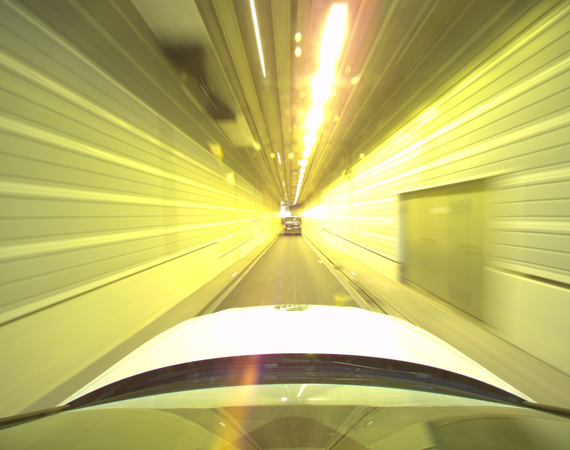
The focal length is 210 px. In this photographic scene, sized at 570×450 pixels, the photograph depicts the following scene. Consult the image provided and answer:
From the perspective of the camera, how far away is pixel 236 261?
28.6 feet

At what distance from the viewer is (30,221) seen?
1.85 m

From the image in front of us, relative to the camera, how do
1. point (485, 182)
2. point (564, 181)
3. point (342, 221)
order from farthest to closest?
point (342, 221), point (485, 182), point (564, 181)

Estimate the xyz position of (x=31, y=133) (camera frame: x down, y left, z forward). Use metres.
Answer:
(-0.78, 2.25, 1.87)

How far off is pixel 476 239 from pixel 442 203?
35.1 inches

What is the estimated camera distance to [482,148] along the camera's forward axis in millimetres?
2860

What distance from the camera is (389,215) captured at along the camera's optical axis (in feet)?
18.3

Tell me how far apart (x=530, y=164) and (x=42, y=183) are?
4.90 metres

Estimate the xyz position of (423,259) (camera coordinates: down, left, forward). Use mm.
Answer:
(733, -2791, 4431)

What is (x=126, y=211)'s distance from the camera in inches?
115

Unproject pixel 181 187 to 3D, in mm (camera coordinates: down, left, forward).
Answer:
(-744, 2253, 4458)

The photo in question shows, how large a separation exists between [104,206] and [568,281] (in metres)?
4.96

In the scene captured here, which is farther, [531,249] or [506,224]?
[506,224]

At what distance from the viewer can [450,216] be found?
3.62 m

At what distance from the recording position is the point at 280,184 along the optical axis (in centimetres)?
1853

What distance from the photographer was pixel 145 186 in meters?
3.34

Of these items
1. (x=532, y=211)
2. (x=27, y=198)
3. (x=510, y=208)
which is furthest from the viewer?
(x=510, y=208)

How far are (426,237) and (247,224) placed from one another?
28.0 feet

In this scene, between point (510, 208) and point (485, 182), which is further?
point (485, 182)

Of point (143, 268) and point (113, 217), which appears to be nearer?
point (113, 217)

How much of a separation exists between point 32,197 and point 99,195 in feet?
2.17

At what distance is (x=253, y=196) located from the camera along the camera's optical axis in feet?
42.9

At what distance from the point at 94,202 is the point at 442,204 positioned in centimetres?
519
